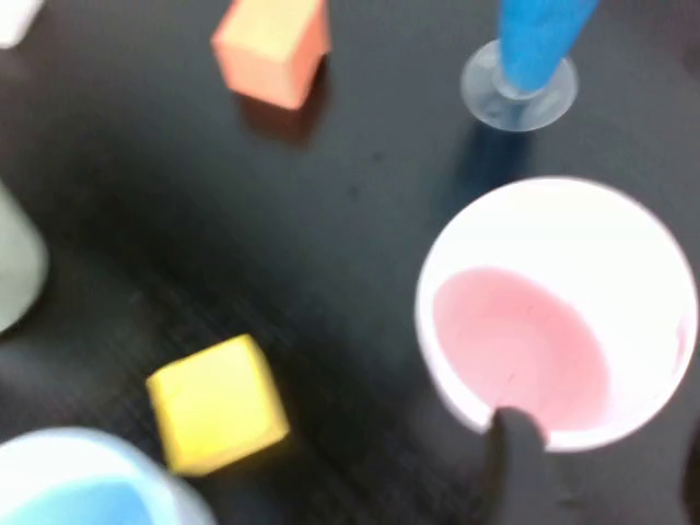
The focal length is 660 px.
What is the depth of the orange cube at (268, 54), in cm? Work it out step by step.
Real size ≈ 5.6 cm
Endpoints: (216, 54), (323, 54)
Size in the image = 323 - 216 = 107 px
Distance = focal length * real size / size in the image = 660 * 5.6 / 107 = 34.5 cm
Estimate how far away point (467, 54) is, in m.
0.349
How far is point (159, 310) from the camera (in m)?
0.304
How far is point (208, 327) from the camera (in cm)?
30.1
